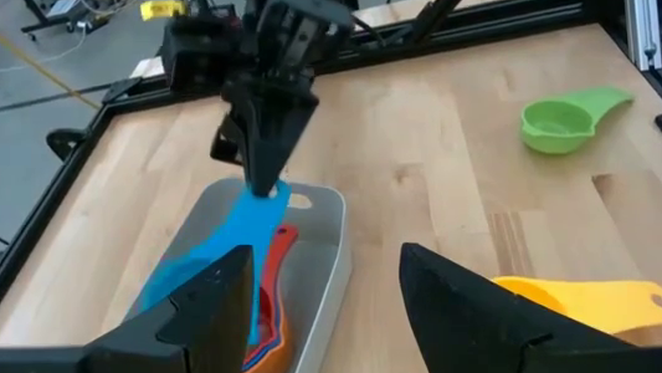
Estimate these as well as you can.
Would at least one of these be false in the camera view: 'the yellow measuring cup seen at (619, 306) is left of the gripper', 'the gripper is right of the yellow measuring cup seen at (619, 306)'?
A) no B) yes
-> B
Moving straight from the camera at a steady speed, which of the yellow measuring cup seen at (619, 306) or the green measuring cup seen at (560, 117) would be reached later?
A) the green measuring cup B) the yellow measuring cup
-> A
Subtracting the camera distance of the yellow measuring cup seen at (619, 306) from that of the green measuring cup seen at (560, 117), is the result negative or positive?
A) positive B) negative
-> A
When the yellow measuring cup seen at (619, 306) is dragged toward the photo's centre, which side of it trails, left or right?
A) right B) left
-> A
